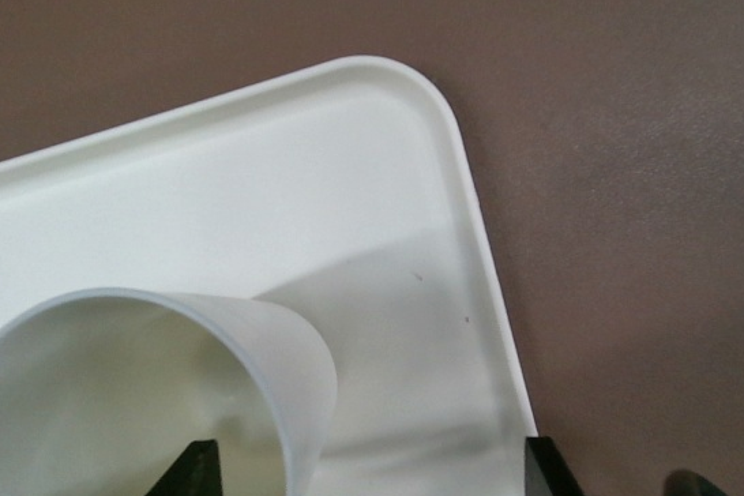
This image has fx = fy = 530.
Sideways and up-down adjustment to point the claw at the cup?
Just 0.080 meters left and 0.023 meters up.

